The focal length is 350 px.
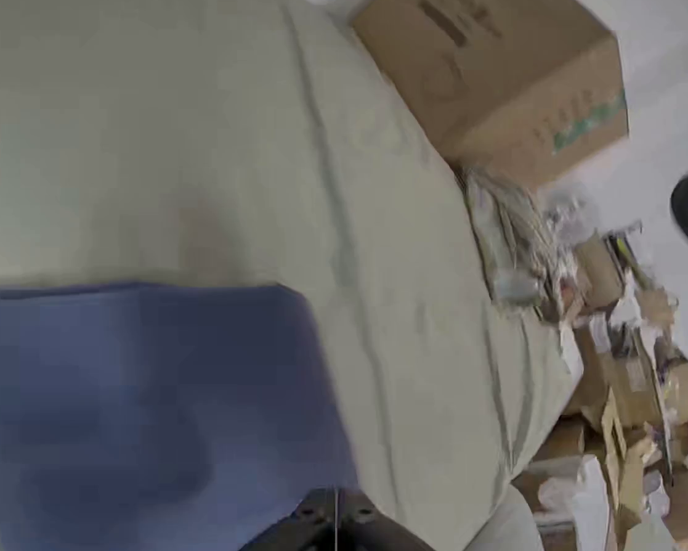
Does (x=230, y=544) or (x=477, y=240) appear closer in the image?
(x=230, y=544)

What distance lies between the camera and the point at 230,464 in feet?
0.53

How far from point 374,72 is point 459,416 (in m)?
0.77

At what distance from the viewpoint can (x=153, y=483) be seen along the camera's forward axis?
0.432 ft

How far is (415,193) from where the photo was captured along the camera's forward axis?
523 millimetres

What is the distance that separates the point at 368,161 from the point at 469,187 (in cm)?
33.1

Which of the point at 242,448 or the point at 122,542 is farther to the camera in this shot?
the point at 242,448

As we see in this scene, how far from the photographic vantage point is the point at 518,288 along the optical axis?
0.58 metres

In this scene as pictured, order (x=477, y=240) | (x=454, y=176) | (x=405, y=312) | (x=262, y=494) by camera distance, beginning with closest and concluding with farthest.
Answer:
1. (x=262, y=494)
2. (x=405, y=312)
3. (x=477, y=240)
4. (x=454, y=176)

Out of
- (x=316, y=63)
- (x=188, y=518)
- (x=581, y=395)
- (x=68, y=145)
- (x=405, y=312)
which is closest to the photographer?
(x=188, y=518)

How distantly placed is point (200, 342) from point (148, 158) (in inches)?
6.12

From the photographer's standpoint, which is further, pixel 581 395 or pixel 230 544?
pixel 581 395

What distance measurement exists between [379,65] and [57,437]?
40.31 inches

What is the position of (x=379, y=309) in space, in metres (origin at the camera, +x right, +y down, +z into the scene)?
(0.033, 0.031, 0.325)

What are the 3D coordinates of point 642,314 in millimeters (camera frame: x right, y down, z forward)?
(1977, 143, 1774)

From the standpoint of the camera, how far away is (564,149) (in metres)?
0.84

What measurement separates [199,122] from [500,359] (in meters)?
0.47

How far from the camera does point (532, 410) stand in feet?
1.53

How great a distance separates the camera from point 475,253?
23.04 inches

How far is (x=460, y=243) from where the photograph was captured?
556 mm

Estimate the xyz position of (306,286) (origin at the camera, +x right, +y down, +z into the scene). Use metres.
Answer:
(-0.030, 0.008, 0.277)

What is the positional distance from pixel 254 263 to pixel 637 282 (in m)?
2.79

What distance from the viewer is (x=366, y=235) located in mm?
369
